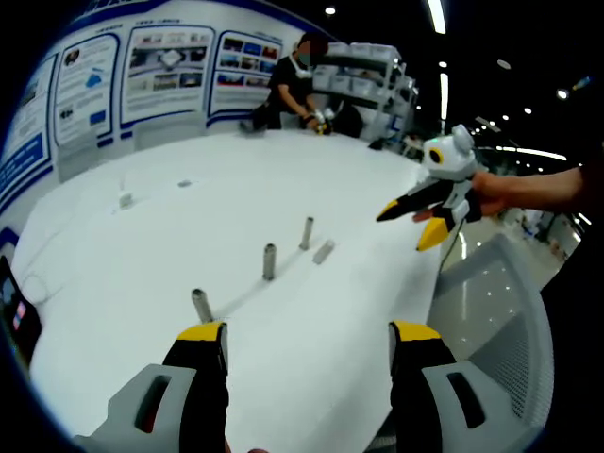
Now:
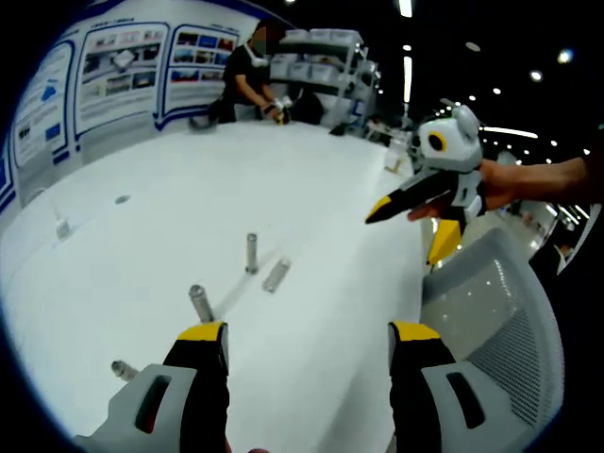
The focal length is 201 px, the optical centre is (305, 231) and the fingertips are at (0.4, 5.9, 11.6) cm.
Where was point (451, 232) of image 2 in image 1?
[437, 227]
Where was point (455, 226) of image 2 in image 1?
[441, 222]
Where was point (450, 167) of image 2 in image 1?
[446, 177]
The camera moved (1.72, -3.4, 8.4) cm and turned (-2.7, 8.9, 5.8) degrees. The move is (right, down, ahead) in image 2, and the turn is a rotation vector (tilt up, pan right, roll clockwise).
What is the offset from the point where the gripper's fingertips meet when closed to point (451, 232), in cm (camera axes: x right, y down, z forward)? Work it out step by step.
In image 1: (437, 227)
Lens distortion: too large to triangulate
Estimated depth ≈ 14.5 cm
Right of the camera ≈ 13.1 cm
Down from the camera ≈ 0.1 cm
Offset = (right, down, depth) − fingertips = (13.1, 0.1, 14.5) − (0.4, 5.9, 11.6) = (12.7, -5.8, 2.9) cm
Between the fingers? no
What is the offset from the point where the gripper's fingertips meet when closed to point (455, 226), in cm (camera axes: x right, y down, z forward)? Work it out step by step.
In image 1: (441, 222)
Lens distortion: too large to triangulate
Estimated depth ≈ 14.5 cm
Right of the camera ≈ 13.6 cm
Down from the camera ≈ -0.5 cm
Offset = (right, down, depth) − fingertips = (13.6, -0.5, 14.5) − (0.4, 5.9, 11.6) = (13.2, -6.4, 2.9) cm
Between the fingers? no
